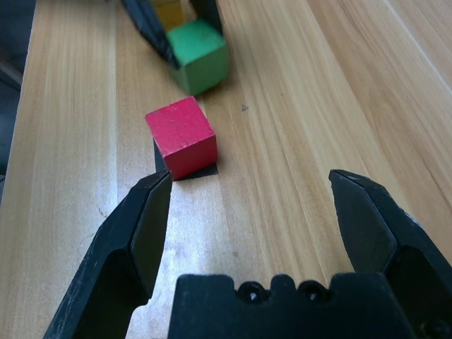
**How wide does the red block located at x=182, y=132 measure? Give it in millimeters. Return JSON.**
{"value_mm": 38}

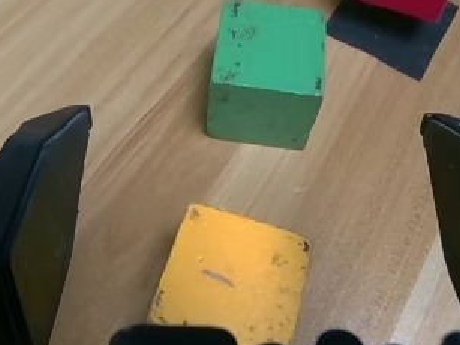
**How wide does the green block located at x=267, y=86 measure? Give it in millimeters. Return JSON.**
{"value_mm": 38}

